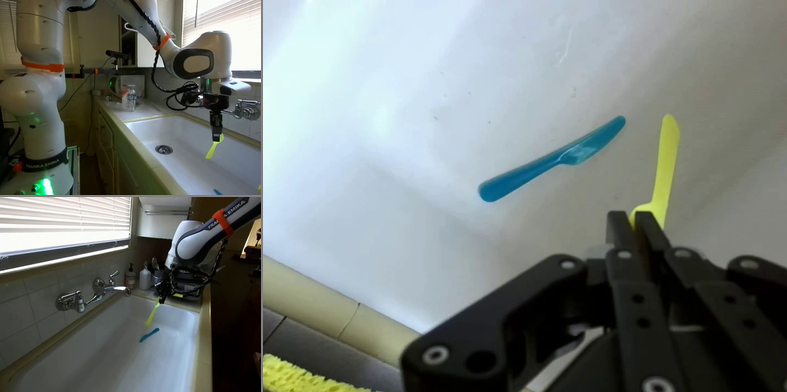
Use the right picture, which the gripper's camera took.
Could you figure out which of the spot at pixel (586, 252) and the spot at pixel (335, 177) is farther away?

spot at pixel (586, 252)

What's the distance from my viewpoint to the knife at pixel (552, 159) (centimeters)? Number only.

42.8

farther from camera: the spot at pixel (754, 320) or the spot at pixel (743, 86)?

spot at pixel (743, 86)

